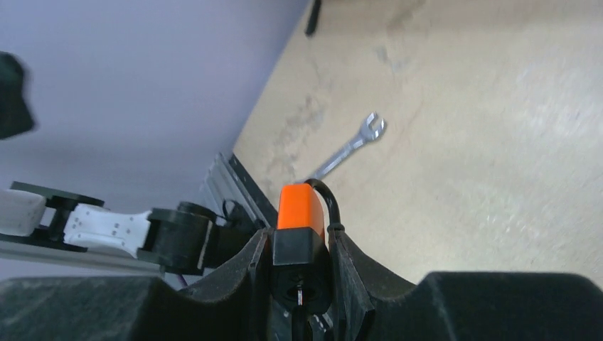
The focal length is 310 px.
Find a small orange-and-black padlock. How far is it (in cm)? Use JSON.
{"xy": [299, 209], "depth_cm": 12.4}
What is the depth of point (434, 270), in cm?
25.6
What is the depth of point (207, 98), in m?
0.62
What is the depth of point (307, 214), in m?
0.12
